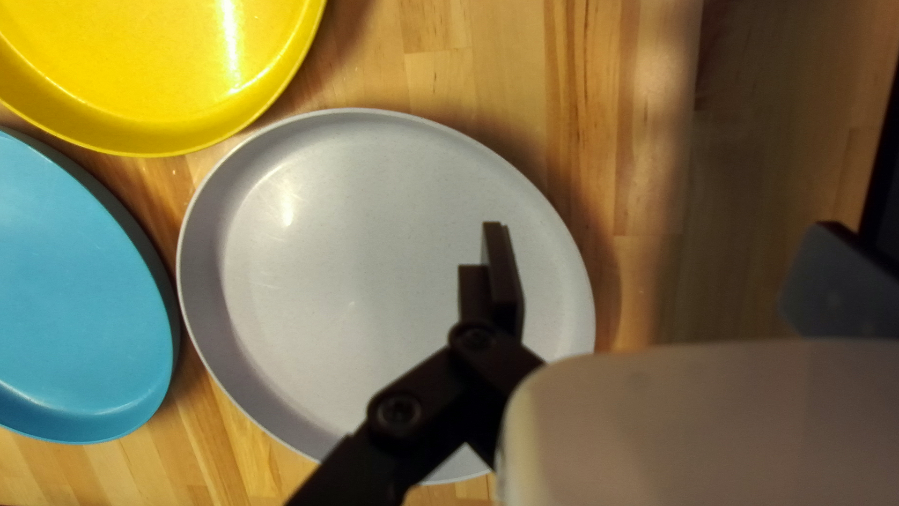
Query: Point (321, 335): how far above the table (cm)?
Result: 0.0 cm
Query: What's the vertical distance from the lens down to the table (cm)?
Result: 26.3 cm
